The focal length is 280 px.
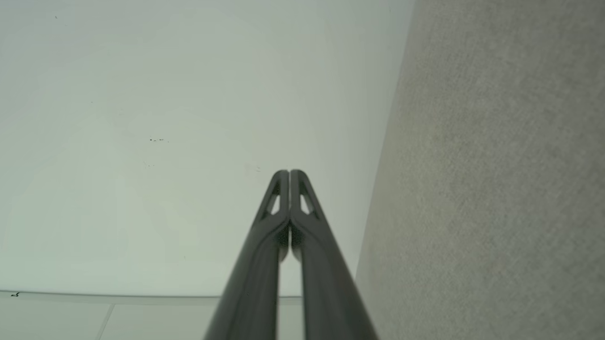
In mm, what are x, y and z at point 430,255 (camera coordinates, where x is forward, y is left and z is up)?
(273, -122, -82)

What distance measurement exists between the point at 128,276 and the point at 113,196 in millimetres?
292

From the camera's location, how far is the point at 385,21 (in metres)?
0.519

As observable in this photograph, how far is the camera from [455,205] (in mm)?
231

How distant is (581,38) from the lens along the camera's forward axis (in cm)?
13.0

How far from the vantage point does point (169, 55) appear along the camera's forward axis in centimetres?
51.2

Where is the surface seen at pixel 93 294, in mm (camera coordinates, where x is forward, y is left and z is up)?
(825, 662, -396)

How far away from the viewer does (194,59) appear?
1.706 feet

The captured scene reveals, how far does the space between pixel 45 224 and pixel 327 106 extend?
0.797 m

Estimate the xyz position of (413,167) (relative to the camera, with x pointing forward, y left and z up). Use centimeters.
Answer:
(30.6, -11.9, 0.3)

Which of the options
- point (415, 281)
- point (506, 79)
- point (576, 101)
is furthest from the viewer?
point (415, 281)

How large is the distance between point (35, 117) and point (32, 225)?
33.4 centimetres

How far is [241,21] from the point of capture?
1.641 ft

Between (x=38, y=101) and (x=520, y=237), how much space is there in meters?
0.800

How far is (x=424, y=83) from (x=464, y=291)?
0.191 metres

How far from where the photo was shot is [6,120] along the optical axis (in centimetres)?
54.4

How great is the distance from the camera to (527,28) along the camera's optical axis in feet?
0.522

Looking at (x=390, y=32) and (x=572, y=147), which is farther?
(x=390, y=32)

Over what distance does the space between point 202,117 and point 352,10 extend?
36.2 cm

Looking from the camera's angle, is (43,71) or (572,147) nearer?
(572,147)

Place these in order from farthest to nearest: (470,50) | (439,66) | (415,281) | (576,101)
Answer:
1. (415,281)
2. (439,66)
3. (470,50)
4. (576,101)

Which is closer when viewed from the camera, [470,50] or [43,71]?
[470,50]

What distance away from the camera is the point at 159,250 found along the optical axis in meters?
0.751
